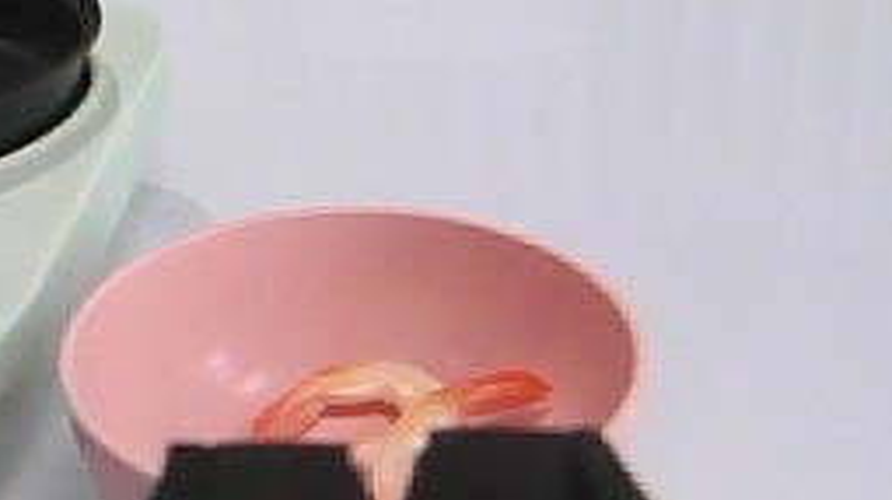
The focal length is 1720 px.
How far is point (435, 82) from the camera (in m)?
0.692
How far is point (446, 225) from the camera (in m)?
0.447
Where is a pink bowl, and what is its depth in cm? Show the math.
Position in the image: (222, 319)
Edges: (68, 394), (610, 288)
Apparent size = √((610 − 68)² + (394 − 288)²) = 552 px
Actual size ≈ 13.3 cm
Distance from the camera = focal length × actual size ÷ apparent size = 1720 × 13.3 ÷ 552 = 41.4 cm
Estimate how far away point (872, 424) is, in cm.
46.9
